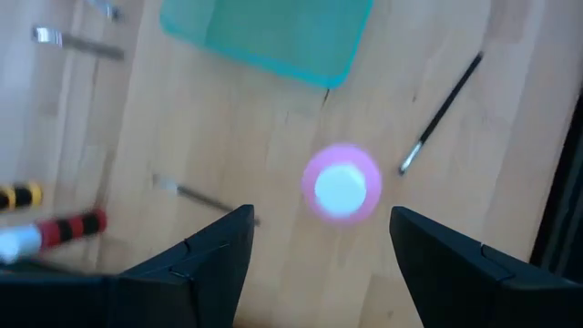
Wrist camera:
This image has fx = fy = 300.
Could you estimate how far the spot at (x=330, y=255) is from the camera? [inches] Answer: 12.6 in.
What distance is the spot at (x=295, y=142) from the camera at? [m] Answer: 0.323 m.
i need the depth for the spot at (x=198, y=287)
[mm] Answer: 61 mm.
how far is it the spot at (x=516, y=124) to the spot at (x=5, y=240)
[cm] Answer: 50.2 cm.
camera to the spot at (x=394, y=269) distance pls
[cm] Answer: 31.0 cm.
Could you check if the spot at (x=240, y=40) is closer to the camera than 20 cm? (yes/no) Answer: No.
